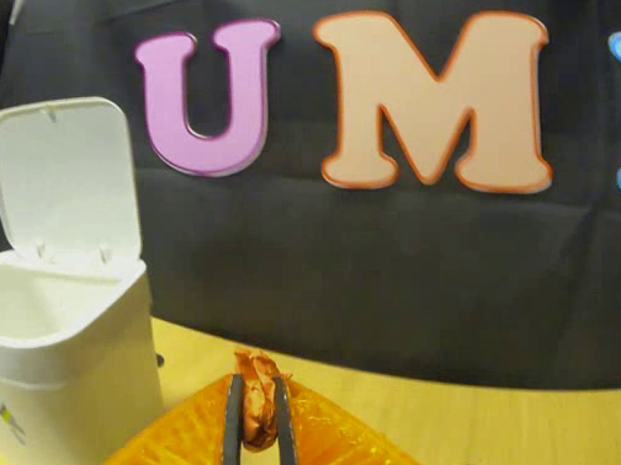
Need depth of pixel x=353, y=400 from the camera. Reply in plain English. It's 0.545 m away.
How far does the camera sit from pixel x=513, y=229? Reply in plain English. Pixel x=513, y=229 sits about 0.537 m away.
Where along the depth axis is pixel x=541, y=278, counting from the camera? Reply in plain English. 0.534 m or so.
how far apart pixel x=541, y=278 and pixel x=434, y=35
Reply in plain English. Best guess: 0.432 m.
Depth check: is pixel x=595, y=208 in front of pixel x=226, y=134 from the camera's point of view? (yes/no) Yes.
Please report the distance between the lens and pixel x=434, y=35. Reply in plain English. Estimated at 0.515 m.
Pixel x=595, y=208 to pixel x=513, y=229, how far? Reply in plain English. Roughly 0.139 m.
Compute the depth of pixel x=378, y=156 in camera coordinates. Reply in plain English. About 0.588 m from the camera.
